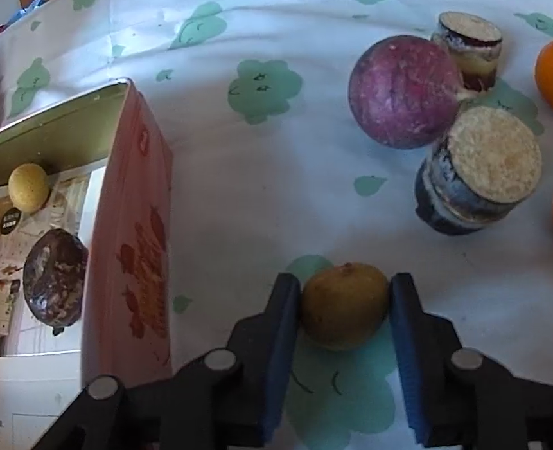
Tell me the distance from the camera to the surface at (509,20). 21.9 cm
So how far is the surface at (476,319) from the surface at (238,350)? 8.0 cm
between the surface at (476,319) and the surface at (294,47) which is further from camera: The surface at (294,47)
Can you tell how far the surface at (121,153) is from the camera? 14.0 cm
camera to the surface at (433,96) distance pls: 13.6 cm
